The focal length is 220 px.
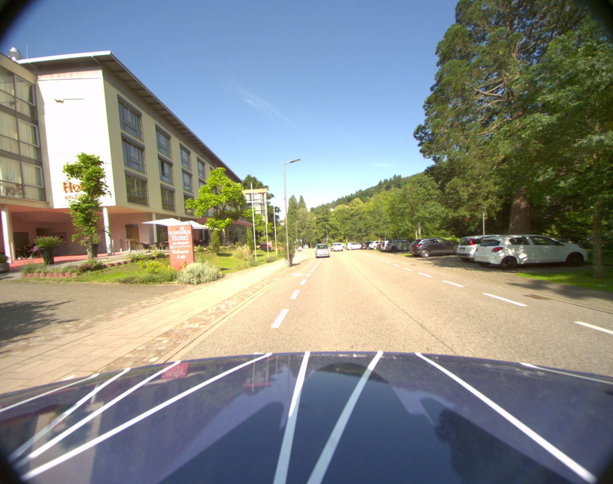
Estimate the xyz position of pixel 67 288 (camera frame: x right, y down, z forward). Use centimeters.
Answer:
(-922, 169, 827)

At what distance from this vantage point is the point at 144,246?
1627cm

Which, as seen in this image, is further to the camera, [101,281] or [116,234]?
[116,234]

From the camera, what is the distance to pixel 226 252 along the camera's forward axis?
65.8 ft

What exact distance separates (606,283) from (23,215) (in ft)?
108

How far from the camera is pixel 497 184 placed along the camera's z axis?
8.61 m

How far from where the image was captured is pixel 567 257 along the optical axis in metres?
8.95

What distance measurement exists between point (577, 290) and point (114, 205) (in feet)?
79.4

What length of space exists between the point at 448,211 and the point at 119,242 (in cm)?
3259

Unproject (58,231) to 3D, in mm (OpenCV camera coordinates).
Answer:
(-22935, -1222, 19834)

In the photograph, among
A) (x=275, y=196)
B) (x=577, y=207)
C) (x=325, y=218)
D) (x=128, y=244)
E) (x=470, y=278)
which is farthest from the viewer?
(x=275, y=196)

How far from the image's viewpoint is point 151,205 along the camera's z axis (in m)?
19.8

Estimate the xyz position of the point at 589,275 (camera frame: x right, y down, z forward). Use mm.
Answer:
(9971, 1093, 7610)

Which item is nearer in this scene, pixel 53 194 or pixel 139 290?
pixel 139 290

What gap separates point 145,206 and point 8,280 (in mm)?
10946

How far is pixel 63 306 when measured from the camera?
6.14m

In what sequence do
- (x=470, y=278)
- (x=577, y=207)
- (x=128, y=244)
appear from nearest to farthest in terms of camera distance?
1. (x=577, y=207)
2. (x=470, y=278)
3. (x=128, y=244)

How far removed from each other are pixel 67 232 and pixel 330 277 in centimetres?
2517

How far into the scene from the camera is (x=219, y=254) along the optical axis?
18054 millimetres

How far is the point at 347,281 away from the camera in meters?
9.23

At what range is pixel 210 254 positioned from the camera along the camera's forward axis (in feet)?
56.1

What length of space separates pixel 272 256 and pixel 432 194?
58.9 feet

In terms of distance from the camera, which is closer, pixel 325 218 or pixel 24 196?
pixel 24 196
